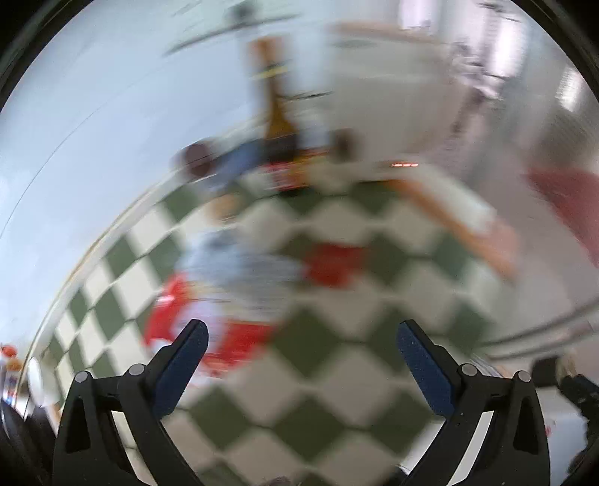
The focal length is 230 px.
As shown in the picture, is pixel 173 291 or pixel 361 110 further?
pixel 173 291

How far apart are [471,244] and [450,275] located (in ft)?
0.27

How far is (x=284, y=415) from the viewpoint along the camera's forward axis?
0.749 feet

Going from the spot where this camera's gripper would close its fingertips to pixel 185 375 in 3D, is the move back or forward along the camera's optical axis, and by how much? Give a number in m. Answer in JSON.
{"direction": "back", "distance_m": 0.055}

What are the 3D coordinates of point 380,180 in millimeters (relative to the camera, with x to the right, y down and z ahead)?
(141, -135, 381)

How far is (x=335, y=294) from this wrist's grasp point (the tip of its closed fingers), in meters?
0.17

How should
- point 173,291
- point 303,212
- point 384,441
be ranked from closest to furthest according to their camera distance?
point 384,441 < point 173,291 < point 303,212

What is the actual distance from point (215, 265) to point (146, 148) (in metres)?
0.24

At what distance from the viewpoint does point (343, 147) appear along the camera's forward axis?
0.31 meters

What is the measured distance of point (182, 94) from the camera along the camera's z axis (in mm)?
267

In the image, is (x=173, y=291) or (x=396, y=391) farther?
(x=173, y=291)

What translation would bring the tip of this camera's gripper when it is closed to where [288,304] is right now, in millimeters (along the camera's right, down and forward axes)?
(-16, 28, 163)

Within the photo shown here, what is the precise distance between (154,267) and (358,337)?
33.6cm

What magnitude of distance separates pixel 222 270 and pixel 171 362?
0.24m

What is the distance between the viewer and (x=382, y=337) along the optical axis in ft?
0.86

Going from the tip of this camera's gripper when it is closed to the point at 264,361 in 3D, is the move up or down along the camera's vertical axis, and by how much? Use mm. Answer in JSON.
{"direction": "down", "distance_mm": 96}

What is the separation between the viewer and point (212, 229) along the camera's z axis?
0.36 metres

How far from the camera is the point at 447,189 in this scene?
0.37 metres

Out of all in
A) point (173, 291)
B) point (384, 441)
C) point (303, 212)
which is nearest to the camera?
point (384, 441)

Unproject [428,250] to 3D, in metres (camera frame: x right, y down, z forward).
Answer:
(0.192, -0.009, 0.312)

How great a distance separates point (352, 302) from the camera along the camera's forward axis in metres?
0.29

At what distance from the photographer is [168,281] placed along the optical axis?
12.64 inches

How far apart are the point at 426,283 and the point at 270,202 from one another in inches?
10.87

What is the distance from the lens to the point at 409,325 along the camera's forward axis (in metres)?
0.09

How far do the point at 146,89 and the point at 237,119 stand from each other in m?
0.20

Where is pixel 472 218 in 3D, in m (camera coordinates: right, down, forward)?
(0.312, -0.068, 0.332)
